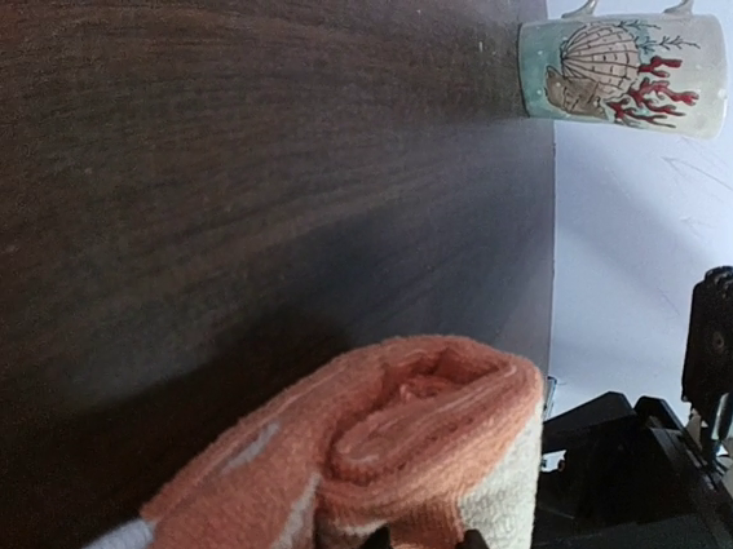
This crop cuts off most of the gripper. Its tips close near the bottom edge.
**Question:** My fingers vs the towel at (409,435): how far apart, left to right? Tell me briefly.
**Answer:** 0.4 centimetres left to line up with the towel.

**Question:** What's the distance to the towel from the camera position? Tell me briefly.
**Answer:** Maybe 8.3 centimetres.

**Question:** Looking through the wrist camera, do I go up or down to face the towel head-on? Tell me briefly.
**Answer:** Head up to aim at the towel.

